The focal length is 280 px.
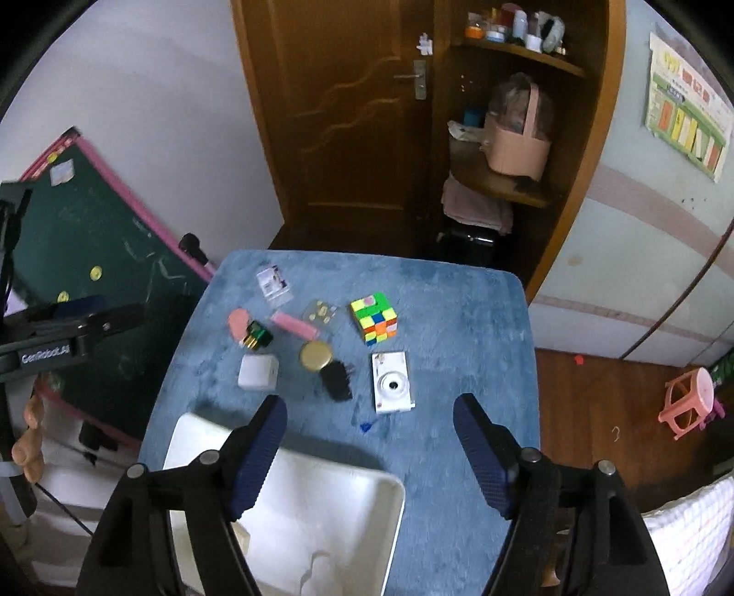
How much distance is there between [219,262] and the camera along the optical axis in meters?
1.083

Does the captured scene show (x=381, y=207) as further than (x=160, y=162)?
Yes

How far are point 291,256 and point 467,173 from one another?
53.8cm

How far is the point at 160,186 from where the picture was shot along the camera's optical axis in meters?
0.655

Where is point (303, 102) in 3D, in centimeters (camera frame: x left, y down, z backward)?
(30.5, -100.0, -96.0)

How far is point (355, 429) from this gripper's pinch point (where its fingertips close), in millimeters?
274

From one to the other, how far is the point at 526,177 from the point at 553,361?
82.6cm

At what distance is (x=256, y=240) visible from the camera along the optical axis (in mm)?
1343

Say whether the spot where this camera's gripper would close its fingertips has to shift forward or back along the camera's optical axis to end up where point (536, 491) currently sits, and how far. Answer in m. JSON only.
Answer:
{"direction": "back", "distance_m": 0.078}

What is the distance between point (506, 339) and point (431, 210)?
1077 mm

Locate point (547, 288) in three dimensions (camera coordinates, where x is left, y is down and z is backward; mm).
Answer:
(-593, -121, -821)

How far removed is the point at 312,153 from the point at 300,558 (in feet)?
4.909

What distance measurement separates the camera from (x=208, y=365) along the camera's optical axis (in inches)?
17.48

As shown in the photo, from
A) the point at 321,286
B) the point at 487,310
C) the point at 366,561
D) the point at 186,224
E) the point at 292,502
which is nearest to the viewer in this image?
the point at 366,561

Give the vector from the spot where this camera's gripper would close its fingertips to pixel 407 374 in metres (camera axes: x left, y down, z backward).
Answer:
(-0.053, 0.039, -0.289)

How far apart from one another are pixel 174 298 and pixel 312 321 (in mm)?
428

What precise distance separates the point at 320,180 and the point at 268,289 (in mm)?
1093

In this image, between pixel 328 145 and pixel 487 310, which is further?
pixel 328 145

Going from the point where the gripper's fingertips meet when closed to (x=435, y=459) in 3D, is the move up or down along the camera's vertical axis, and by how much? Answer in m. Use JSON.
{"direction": "down", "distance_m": 0.147}

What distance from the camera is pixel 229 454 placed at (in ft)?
0.227

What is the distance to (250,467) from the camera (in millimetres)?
68

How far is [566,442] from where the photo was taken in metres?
0.893

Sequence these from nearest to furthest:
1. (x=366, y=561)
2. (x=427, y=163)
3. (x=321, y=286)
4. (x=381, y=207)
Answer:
(x=366, y=561) < (x=321, y=286) < (x=427, y=163) < (x=381, y=207)

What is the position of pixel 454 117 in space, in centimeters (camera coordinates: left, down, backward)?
(-34.0, -84.9, -90.2)

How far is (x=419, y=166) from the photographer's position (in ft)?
3.834

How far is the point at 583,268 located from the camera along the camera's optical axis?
702 mm

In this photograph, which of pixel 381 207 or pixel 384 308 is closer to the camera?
pixel 384 308
